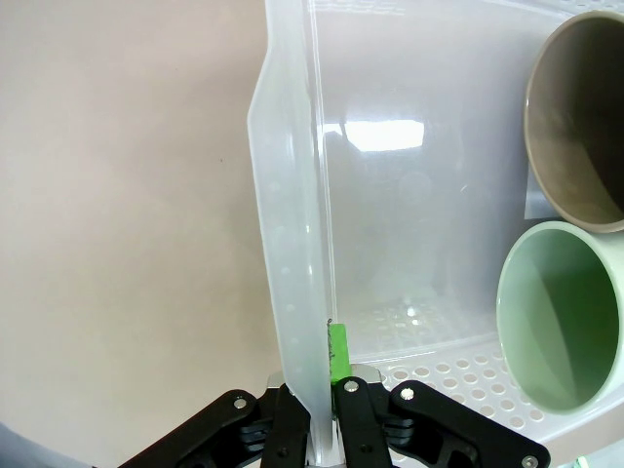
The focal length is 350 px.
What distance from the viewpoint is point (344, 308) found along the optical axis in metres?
0.198

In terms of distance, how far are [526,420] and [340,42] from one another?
21.1 cm

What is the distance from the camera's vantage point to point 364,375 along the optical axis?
107 mm

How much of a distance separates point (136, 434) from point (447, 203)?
0.304 m

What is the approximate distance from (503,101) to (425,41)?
2.09 inches

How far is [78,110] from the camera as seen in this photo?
6.46 inches

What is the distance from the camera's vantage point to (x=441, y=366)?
0.650ft

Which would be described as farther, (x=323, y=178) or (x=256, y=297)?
(x=256, y=297)

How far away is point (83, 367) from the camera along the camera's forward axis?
228mm

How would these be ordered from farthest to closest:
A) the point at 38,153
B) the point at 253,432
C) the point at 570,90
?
the point at 38,153 > the point at 570,90 > the point at 253,432

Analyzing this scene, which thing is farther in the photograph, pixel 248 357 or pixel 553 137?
pixel 248 357

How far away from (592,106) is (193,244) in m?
0.245

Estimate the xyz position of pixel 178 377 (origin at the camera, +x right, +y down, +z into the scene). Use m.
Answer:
(-0.093, 0.097, 0.222)

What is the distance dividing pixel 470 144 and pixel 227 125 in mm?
124

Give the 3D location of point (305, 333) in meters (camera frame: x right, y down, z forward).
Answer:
(-0.002, 0.025, 0.090)

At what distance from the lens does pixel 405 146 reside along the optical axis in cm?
16.5

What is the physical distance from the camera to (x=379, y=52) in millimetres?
149

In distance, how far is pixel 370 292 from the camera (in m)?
0.192

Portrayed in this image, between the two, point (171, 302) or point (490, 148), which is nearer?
point (490, 148)

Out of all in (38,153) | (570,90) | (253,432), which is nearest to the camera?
(253,432)

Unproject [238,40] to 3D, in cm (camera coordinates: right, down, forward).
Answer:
(-3.6, -9.7, 15.1)

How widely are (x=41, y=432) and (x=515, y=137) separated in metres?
0.522

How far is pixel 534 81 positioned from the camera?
14.0 centimetres
